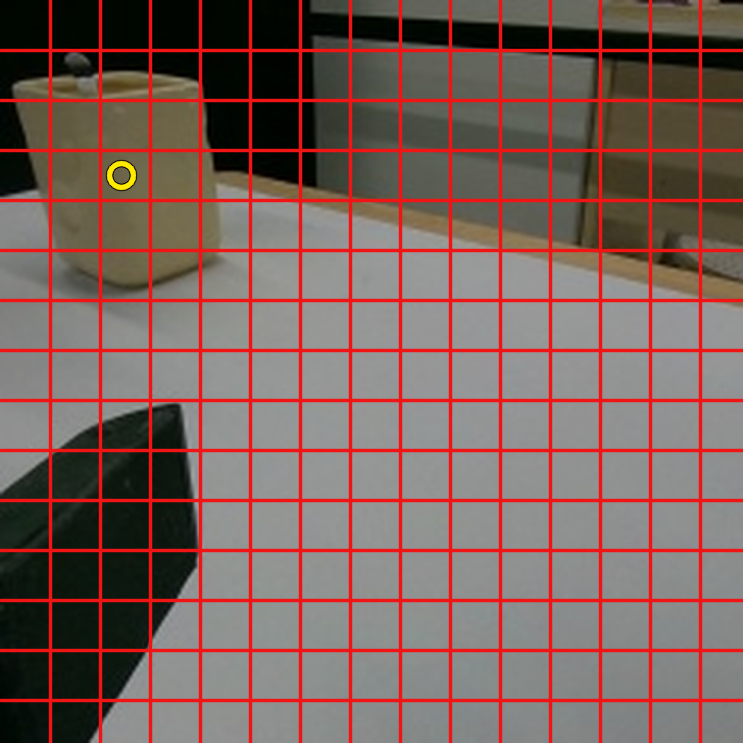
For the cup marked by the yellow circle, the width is 0.100 m.
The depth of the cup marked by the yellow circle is 0.382 m.
